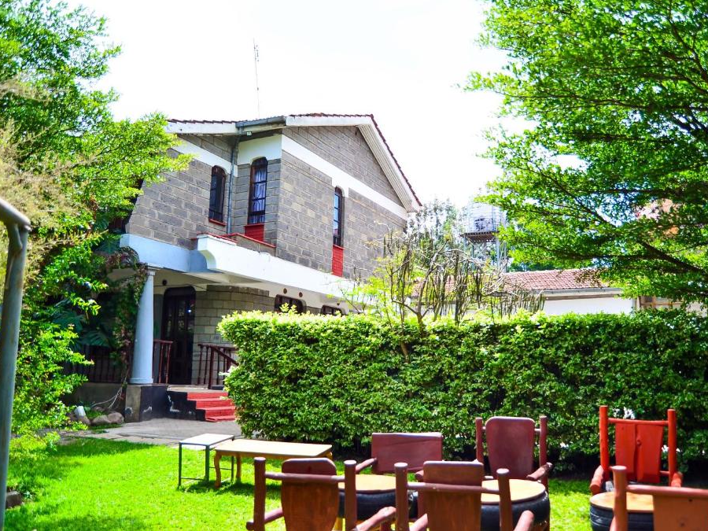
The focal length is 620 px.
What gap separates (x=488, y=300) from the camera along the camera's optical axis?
10.5 meters

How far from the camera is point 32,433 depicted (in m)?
6.49

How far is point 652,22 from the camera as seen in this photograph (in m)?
5.17

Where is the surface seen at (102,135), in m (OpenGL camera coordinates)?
(-3.49, 1.81, -8.70)

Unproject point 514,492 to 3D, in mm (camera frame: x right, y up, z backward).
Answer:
(1091, -1543, -4180)

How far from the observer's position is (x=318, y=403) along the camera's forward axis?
8959 millimetres

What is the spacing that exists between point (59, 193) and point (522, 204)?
4810 mm

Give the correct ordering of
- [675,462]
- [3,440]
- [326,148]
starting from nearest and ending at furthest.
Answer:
1. [3,440]
2. [675,462]
3. [326,148]

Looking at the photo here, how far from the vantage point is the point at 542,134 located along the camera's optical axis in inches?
259

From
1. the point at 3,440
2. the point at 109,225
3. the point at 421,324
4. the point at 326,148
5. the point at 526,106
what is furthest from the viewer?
the point at 326,148

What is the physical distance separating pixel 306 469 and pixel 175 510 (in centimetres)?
337

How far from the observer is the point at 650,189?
20.6 ft

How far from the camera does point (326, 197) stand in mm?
17406

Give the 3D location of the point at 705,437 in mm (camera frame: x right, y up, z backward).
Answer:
(3945, -1935, -6824)

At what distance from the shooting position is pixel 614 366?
24.2 ft

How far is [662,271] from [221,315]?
36.0 feet

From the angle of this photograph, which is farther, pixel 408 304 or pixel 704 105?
pixel 408 304

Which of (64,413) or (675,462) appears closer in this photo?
(675,462)

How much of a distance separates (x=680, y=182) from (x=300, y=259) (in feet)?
36.2

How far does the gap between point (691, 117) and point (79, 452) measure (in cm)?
895

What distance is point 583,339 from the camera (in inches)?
298

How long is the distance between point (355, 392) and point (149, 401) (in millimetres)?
5838

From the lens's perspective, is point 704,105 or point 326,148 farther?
point 326,148
